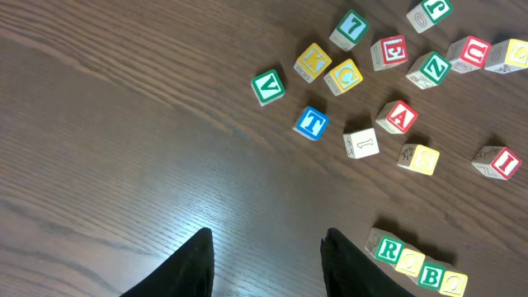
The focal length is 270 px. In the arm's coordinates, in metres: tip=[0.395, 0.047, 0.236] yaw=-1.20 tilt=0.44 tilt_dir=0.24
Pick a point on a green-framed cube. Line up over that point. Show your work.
Green-framed cube: pixel (266, 83)
Spot straight below the gripper: (253, 171)
Gap right in the image: about 0.013 m
Gap up in the image: about 0.103 m
Image right, in the arm's axes = (cos(yaw), sin(yaw)) = (cos(-1.20), sin(-1.20)) = (0.362, -0.932)
Image up, in the arm's axes = (-sin(yaw), cos(yaw)) = (0.932, 0.362)
Move = gap right * image right + gap up * image up = 0.013 * (0.362, -0.932) + 0.103 * (0.932, 0.362) = (0.101, 0.025) m
Target = tip + move = (0.395, 0.047) + (0.101, 0.025) = (0.496, 0.072) m
Distance to move = sqrt(0.101^2 + 0.025^2) = 0.104 m
Lined up before moving (within 0.02 m)? 0.104 >= 0.02, so no
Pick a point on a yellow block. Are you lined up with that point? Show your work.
Yellow block: pixel (411, 260)
Spot straight below the gripper: (253, 171)
Gap right in the image: about 0.192 m
Gap up in the image: about -0.103 m
Image right, in the arm's axes = (cos(yaw), sin(yaw)) = (cos(-1.20), sin(-1.20)) = (0.362, -0.932)
Image up, in the arm's axes = (-sin(yaw), cos(yaw)) = (0.932, 0.362)
Move = gap right * image right + gap up * image up = 0.192 * (0.362, -0.932) + (-0.103) * (0.932, 0.362) = (-0.026, -0.216) m
Target = tip + move = (0.395, 0.047) + (-0.026, -0.216) = (0.369, -0.169) m
Distance to move = sqrt((-0.026)^2 + (-0.216)^2) = 0.218 m
Lined up (within 0.02 m)? 0.218 >= 0.02, so no
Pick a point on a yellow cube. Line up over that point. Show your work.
Yellow cube: pixel (314, 60)
Spot straight below the gripper: (253, 171)
Gap right in the image: about 0.068 m
Gap up in the image: about 0.130 m
Image right, in the arm's axes = (cos(yaw), sin(yaw)) = (cos(-1.20), sin(-1.20)) = (0.362, -0.932)
Image up, in the arm's axes = (-sin(yaw), cos(yaw)) = (0.932, 0.362)
Move = gap right * image right + gap up * image up = 0.068 * (0.362, -0.932) + 0.130 * (0.932, 0.362) = (0.146, -0.016) m
Target = tip + move = (0.395, 0.047) + (0.146, -0.016) = (0.541, 0.031) m
Distance to move = sqrt(0.146^2 + (-0.016)^2) = 0.147 m
Lined up before moving (within 0.02 m)? 0.147 >= 0.02, so no
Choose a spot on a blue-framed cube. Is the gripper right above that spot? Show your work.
Blue-framed cube: pixel (310, 126)
Spot straight below the gripper: (253, 171)
Gap right in the image: about 0.064 m
Gap up in the image: about 0.055 m
Image right, in the arm's axes = (cos(yaw), sin(yaw)) = (cos(-1.20), sin(-1.20)) = (0.362, -0.932)
Image up, in the arm's axes = (-sin(yaw), cos(yaw)) = (0.932, 0.362)
Move = gap right * image right + gap up * image up = 0.064 * (0.362, -0.932) + 0.055 * (0.932, 0.362) = (0.074, -0.040) m
Target = tip + move = (0.395, 0.047) + (0.074, -0.040) = (0.469, 0.007) m
Distance to move = sqrt(0.074^2 + (-0.040)^2) = 0.084 m
Lined up (within 0.02 m)? 0.084 >= 0.02, so no
